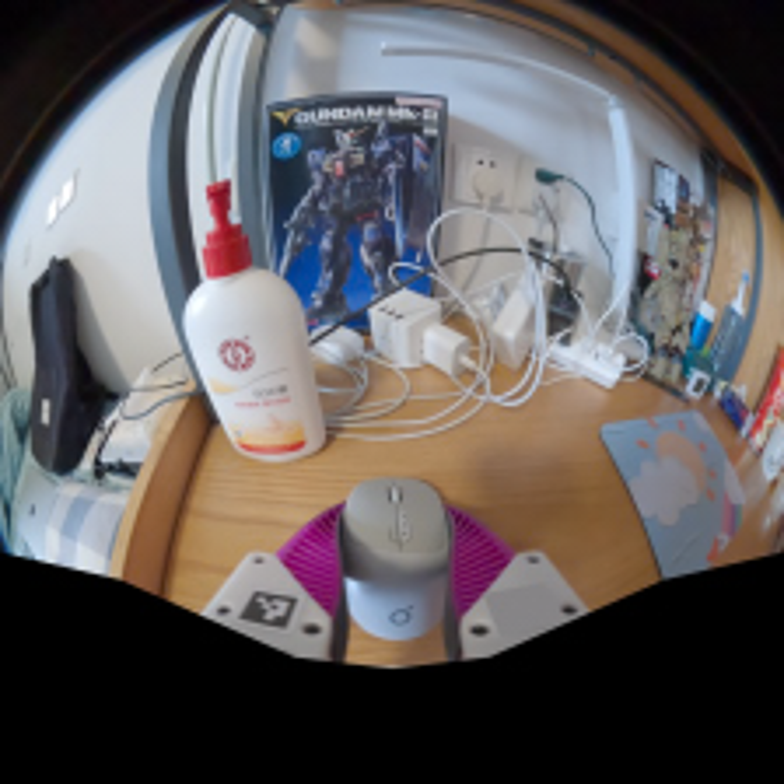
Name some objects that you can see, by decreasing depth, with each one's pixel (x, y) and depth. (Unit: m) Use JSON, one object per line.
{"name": "white power adapter", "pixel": [344, 344], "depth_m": 0.333}
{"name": "white wall socket", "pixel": [467, 162], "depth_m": 0.303}
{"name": "white power adapter", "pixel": [400, 320], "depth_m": 0.298}
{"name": "white power strip", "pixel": [600, 365], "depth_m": 0.296}
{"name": "white power adapter", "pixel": [446, 348], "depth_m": 0.294}
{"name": "white power adapter", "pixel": [512, 334], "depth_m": 0.274}
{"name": "Gundam model box", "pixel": [355, 180], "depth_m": 0.258}
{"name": "white pump bottle", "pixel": [246, 334], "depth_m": 0.156}

